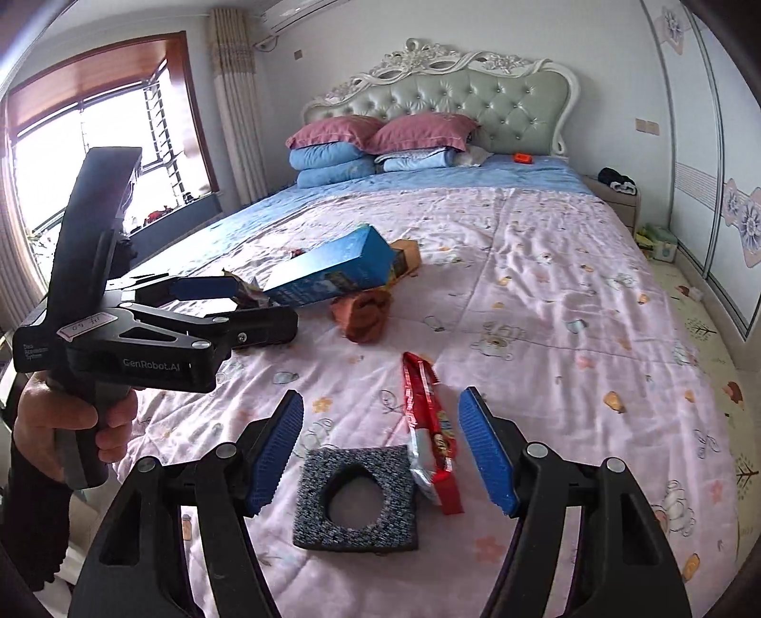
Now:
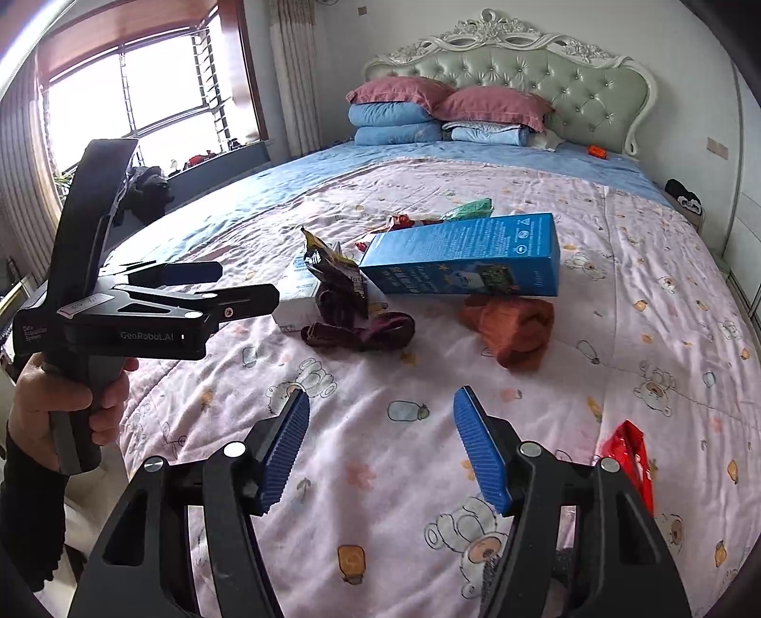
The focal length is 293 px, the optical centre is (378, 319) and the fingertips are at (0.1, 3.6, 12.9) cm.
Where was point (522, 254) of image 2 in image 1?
[346, 259]
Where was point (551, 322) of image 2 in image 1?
[388, 304]
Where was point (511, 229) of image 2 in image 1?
[344, 244]
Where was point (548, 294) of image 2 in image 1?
[379, 284]
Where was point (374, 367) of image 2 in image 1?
[267, 355]
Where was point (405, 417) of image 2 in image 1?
[282, 381]
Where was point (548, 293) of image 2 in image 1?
[378, 283]
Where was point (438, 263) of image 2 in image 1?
[303, 278]
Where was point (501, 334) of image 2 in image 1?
[344, 319]
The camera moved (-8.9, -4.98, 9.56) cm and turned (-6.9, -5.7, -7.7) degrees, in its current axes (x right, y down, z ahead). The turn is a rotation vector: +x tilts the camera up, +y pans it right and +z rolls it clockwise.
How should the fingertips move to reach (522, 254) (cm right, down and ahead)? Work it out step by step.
In image 1: (346, 259)
Lens distortion: too large to triangulate
Estimated depth: about 17.3 cm
Right of the camera: about 9.5 cm
Down from the camera: about -4.3 cm
Offset = (right, down, depth) - fingertips = (9.5, -4.3, 17.3) - (0.1, 3.6, 12.9) = (9.4, -7.9, 4.4) cm
Would closing now pinch that exact spot? no
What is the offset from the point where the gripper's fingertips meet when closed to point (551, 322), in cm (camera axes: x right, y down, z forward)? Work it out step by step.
In image 1: (388, 304)
Lens distortion: too large to triangulate
Estimated depth: about 19.5 cm
Right of the camera: about 13.2 cm
Down from the camera: about 0.2 cm
Offset = (right, down, depth) - fingertips = (13.2, 0.2, 19.5) - (0.1, 3.6, 12.9) = (13.1, -3.4, 6.6) cm
Would closing now pinch that exact spot? no
